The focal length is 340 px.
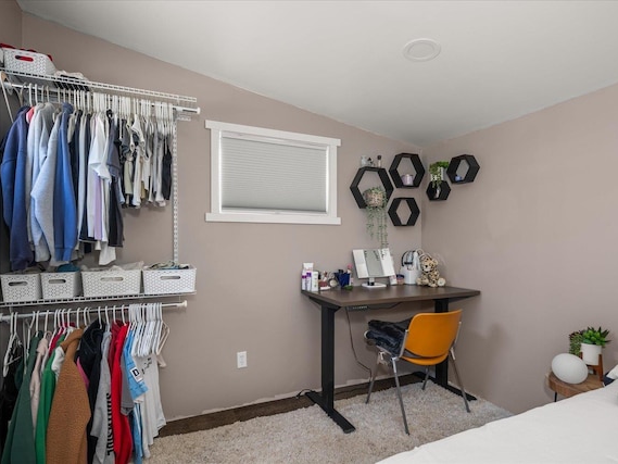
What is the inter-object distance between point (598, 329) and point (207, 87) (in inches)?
115

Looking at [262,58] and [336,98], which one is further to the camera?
[336,98]

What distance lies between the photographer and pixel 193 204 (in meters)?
2.44

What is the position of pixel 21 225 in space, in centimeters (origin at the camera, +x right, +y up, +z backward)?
(-137, 3, -163)

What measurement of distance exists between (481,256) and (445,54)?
1.56 meters

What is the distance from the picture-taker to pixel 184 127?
241 cm

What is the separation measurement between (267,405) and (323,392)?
440mm

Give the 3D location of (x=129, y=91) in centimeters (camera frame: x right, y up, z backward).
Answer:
(-113, 89, -216)

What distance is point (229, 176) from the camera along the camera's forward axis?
2.59 m

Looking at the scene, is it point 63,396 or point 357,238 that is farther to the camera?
point 357,238

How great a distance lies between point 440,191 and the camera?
9.85ft

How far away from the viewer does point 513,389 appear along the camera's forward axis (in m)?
2.45

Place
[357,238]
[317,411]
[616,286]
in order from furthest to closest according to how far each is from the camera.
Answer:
[357,238] > [317,411] > [616,286]

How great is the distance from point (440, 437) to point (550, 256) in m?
1.37

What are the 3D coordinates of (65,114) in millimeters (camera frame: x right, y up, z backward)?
(-1269, 612, -1779)

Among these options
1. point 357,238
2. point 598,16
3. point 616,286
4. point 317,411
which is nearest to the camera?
point 598,16

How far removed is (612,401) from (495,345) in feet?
4.48

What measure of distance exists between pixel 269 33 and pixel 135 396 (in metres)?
2.17

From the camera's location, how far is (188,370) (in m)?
2.40

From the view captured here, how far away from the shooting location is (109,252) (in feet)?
6.52

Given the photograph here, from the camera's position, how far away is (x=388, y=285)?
120 inches

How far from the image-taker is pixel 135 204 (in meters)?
2.00

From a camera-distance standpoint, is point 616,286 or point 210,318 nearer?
point 616,286
